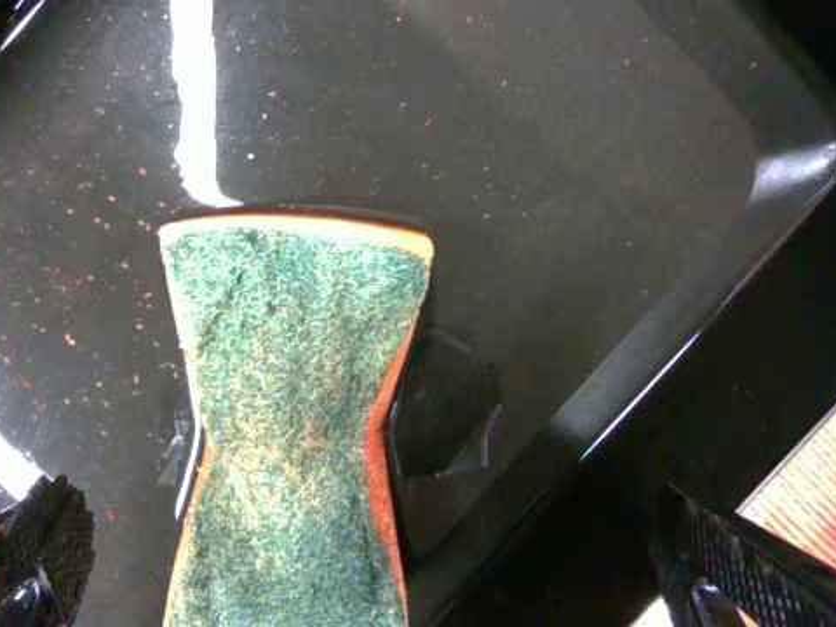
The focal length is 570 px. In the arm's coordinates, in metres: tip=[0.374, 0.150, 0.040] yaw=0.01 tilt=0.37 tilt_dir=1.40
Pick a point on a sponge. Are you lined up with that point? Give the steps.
Sponge: pixel (262, 258)
Where the gripper would land: (356, 449)
Offset right in the image ≈ -0.021 m
Offset up in the image ≈ 0.043 m
Image right, in the arm's axes = (cos(yaw), sin(yaw)) = (cos(0.01), sin(0.01)) = (1.000, 0.010)
Image up, in the arm's axes = (-sin(yaw), cos(yaw)) = (-0.010, 1.000)
Move = offset right × image right + offset up × image up = -0.021 × (1.000, 0.010) + 0.043 × (-0.010, 1.000) = (-0.021, 0.043) m
Target = tip + move = (0.374, 0.150) + (-0.021, 0.043) = (0.353, 0.193) m
Length of the move = √((-0.021)² + 0.043²) = 0.048 m
Lined up (within 0.02 m)? 0.048 ≥ 0.02, so no
